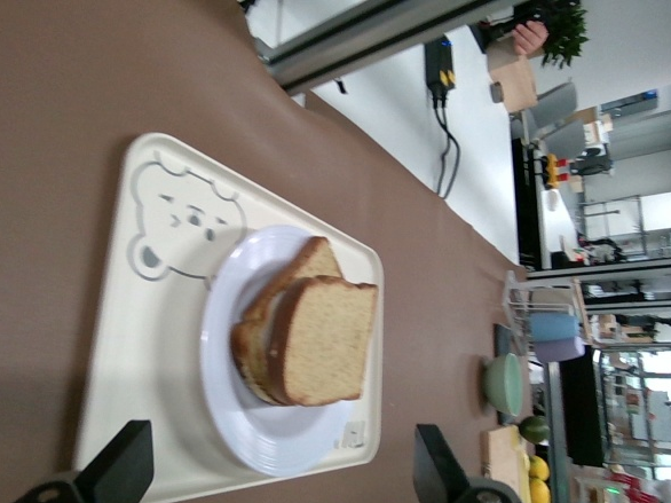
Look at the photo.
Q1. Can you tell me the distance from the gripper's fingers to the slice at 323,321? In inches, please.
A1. roughly 8.0 inches

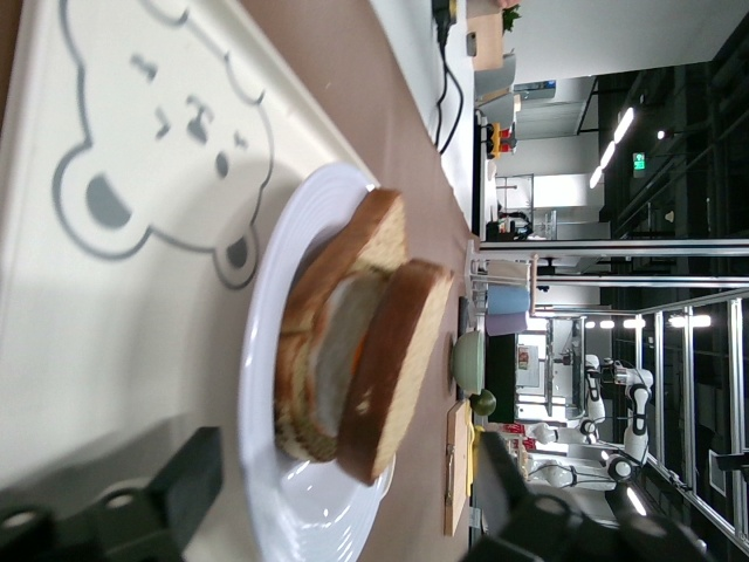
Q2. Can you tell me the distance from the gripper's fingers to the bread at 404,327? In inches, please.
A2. roughly 2.1 inches

